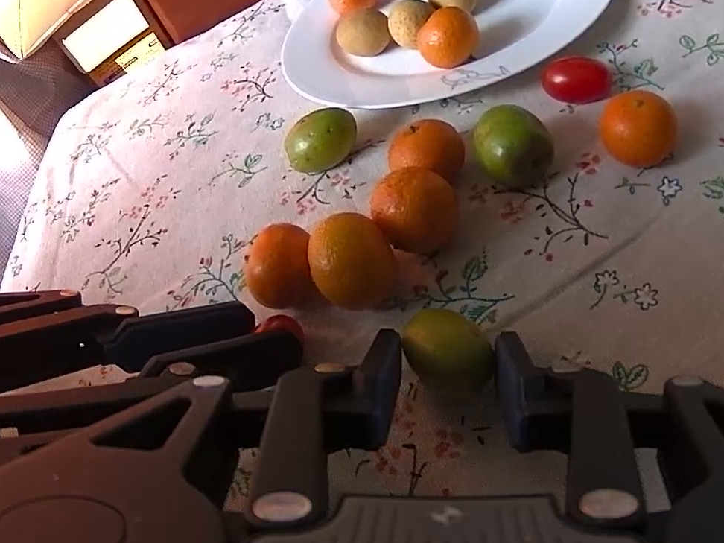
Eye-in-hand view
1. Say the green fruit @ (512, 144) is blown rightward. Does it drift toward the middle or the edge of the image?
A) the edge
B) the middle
A
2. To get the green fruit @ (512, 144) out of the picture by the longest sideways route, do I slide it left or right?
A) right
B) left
B
